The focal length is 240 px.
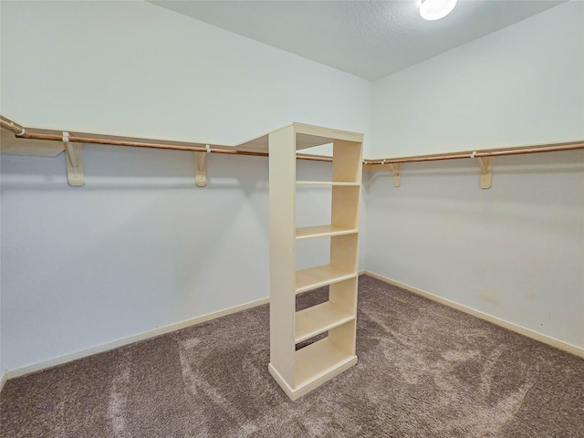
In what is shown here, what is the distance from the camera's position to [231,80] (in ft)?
7.04

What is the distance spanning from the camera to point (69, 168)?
1622 millimetres

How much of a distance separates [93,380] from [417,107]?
12.1 ft

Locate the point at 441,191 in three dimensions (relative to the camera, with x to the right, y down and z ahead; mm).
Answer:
(1560, -291, 2545)

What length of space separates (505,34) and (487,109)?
0.57 meters

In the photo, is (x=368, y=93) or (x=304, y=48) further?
(x=368, y=93)

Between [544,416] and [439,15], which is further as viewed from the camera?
[439,15]

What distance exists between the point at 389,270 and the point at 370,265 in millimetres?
281

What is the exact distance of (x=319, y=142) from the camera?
63.5 inches

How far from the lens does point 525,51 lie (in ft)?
6.35

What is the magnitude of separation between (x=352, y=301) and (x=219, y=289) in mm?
1262

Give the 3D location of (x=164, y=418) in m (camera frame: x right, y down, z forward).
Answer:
(-0.69, 1.08, 1.32)

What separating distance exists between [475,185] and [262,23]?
2360 mm

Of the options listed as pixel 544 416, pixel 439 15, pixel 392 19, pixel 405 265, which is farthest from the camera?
pixel 405 265

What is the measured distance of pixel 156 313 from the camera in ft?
6.66

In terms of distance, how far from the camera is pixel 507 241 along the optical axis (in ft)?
6.95

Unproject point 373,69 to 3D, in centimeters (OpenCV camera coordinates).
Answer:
(93, -171, 279)

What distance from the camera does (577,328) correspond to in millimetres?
1826

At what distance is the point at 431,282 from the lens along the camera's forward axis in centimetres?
268

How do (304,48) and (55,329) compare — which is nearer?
(55,329)

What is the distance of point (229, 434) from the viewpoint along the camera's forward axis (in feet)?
4.03

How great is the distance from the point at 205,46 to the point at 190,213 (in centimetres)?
138

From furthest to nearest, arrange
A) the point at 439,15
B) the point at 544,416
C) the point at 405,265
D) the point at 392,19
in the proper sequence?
the point at 405,265
the point at 392,19
the point at 439,15
the point at 544,416
